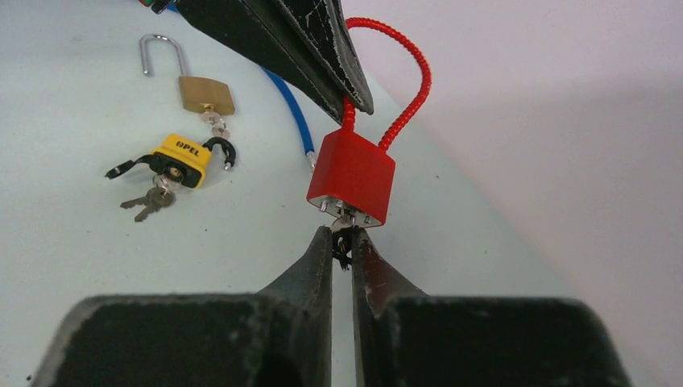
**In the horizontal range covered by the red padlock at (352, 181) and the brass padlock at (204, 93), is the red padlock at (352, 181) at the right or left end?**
right

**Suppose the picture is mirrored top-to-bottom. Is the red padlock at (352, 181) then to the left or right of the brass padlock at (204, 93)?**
right

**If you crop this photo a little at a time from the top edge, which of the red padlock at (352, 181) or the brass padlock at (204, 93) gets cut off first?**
the brass padlock

